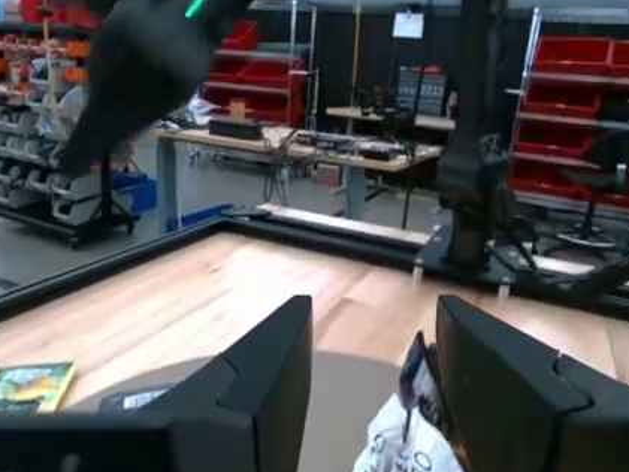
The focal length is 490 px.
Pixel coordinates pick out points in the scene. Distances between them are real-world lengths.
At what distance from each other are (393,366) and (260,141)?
6.157 feet

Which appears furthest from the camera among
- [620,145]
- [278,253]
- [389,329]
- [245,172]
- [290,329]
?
[245,172]

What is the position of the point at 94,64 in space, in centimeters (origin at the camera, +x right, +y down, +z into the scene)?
(-12.6, -9.8, 28.1)

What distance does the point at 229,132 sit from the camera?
2.29 m

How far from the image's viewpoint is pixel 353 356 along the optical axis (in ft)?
1.41

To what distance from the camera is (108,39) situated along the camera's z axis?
26.6 cm

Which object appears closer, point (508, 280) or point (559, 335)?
point (559, 335)

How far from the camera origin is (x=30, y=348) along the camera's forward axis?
0.41 m

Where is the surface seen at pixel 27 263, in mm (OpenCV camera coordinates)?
(-1547, 149, 2657)

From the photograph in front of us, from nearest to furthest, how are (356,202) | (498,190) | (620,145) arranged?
(498,190), (356,202), (620,145)

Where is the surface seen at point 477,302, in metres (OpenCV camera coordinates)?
(0.191, 0.078, 0.559)

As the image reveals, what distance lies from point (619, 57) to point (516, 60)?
30.35 inches

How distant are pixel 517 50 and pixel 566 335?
415.5 cm

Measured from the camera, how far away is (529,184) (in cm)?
395.6

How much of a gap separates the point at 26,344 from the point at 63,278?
0.10 m

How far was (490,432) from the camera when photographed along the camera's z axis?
0.252 ft

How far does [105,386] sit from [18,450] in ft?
1.23

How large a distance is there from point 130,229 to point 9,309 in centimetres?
290.5

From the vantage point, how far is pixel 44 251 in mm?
2832

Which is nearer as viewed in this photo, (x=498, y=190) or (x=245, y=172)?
(x=498, y=190)

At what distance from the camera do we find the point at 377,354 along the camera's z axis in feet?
1.44

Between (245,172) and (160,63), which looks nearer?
(160,63)

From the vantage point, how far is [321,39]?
474.0 cm
